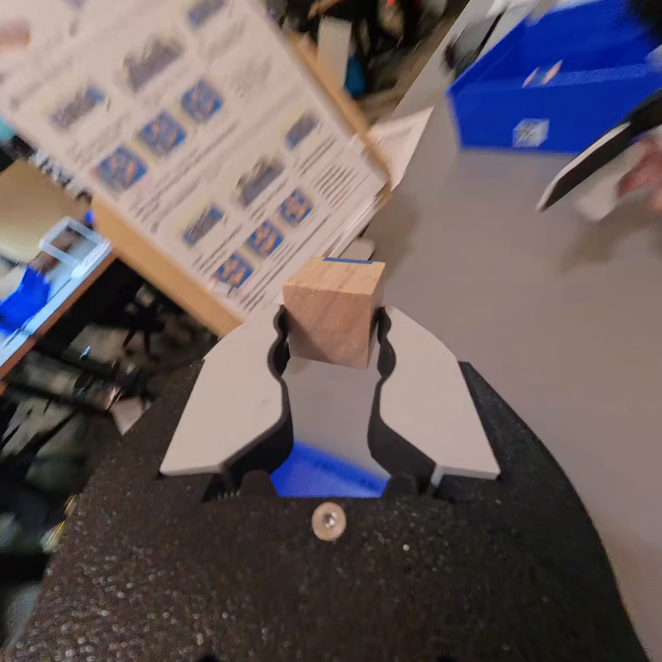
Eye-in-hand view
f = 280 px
### Would you say point (581, 318) or point (503, 102) is farther from the camera?
point (503, 102)

### depth check: point (182, 128) beyond point (402, 233)? Reply YES or NO.
NO

### What is the depth value of the instruction board located at (200, 143)?
31.2 centimetres

### How far would I have to move to get from the grey desk located at (519, 322) to the instruction board located at (200, 143) in a straight line?
41.6 centimetres

### How far is point (103, 272) away from point (503, 102)?
154.8 centimetres

### What's the length of the vector from point (182, 128) to point (581, 318)?
47.7 centimetres

### Along the viewing direction, how far away is the grey desk located at (519, 322)?
32.1 centimetres

### How far is point (402, 233) located from point (582, 441)?
37.5 centimetres

